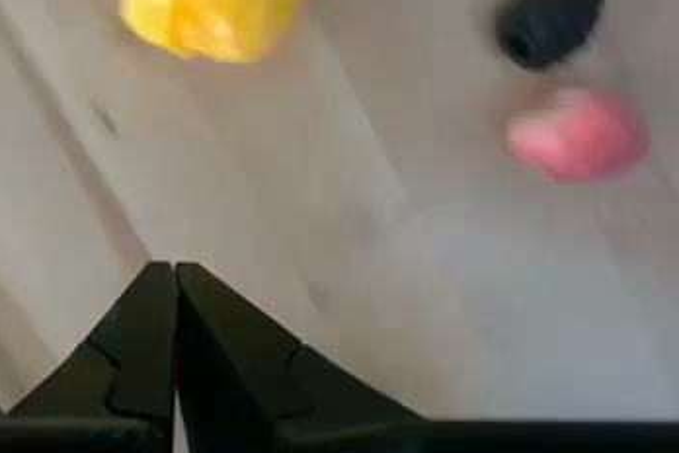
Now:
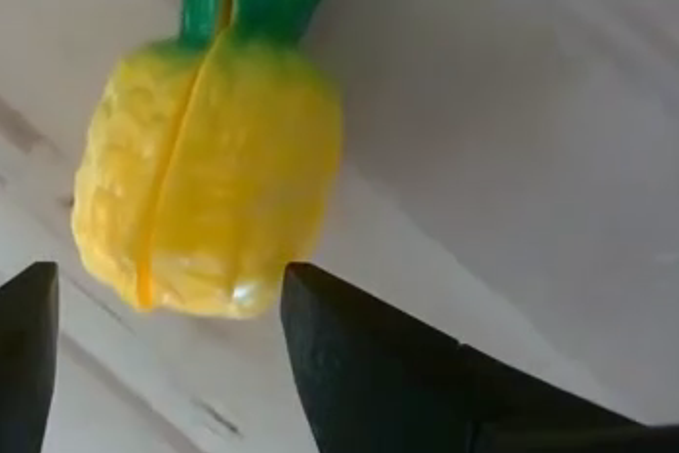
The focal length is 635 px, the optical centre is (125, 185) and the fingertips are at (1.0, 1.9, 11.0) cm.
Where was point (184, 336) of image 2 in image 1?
[103, 47]
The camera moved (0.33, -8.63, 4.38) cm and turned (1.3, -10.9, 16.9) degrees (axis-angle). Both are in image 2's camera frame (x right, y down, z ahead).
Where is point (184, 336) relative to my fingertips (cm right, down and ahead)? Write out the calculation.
In image 1: (103, 47)
Lens distortion: small
Without the rotation = (103, 47) rotated by (-1.3, 10.9, -16.9) degrees = (185, 56)
Shift in y = 56 − 336 = -280 px
Pixels from centre = 56 − 185 = -129 px
Depth = (focal length × move down − pixels from centre × move ahead) ÷ shift = (635 × (-8.63) − (-129) × 4.38) ÷ (-280) = (-5480.05 − (-565.02)) ÷ (-280) = -4915.03 ÷ (-280) = 17.6 cm
Right of the camera = (x − centre x) × depth ÷ focal length = (184 − 125) × 17.6 ÷ 635 = 1.6 cm
Down from the camera = (y − centre y) × depth ÷ focal length = (336 − 185) × 17.6 ÷ 635 = 4.2 cm
Offset = (right, down, depth) − fingertips = (1.6, 4.2, 17.6) − (1.0, 1.9, 11.0) = (0.6, 2.3, 6.6) cm
Between the fingers? no
